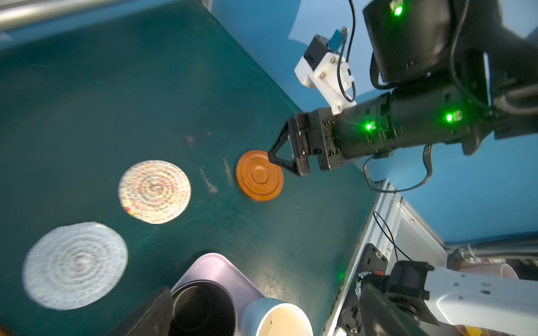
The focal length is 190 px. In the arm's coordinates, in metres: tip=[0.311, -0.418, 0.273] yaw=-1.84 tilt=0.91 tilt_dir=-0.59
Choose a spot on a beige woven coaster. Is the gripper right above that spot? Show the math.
Beige woven coaster: pixel (155, 191)
Where the gripper would land: (206, 275)
Error right in the image ≈ -0.098 m
Error up in the image ≈ 0.122 m
Image right, in the arm's axes = (cos(yaw), sin(yaw)) = (cos(-1.84), sin(-1.84)) = (-0.266, -0.964)
Image up, in the arm's axes = (-sin(yaw), cos(yaw)) = (0.964, -0.266)
Move = error right × image right + error up × image up = -0.098 × (-0.266, -0.964) + 0.122 × (0.964, -0.266) = (0.144, 0.062) m
Target = tip + move = (0.311, -0.418) + (0.144, 0.062) = (0.455, -0.356) m
Length of the move = √(0.144² + 0.062²) = 0.157 m
Lined up (within 0.02 m)? 0.157 ≥ 0.02, so no
